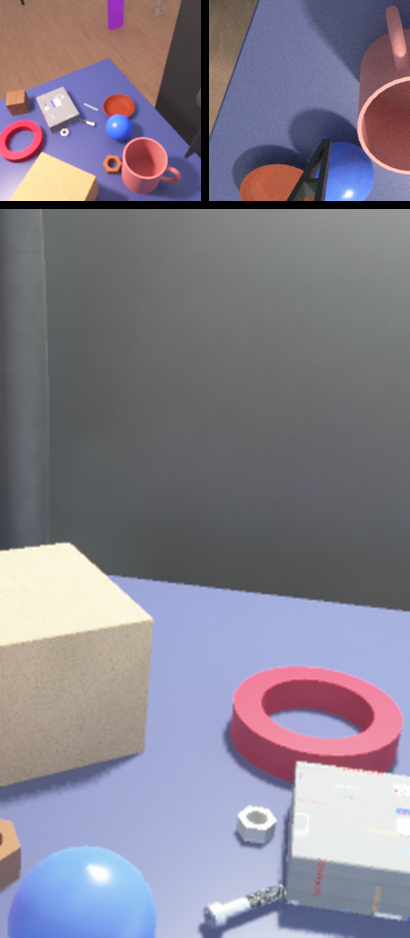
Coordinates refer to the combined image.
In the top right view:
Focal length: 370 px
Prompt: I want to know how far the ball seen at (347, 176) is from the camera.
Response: 34.7 centimeters

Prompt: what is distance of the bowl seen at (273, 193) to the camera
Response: 44.4 centimeters

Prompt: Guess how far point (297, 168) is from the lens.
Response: 40.1 centimeters

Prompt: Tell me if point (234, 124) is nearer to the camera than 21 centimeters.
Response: no

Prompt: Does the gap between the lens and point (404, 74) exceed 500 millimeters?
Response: no

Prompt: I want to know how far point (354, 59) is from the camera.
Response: 35.1 centimeters

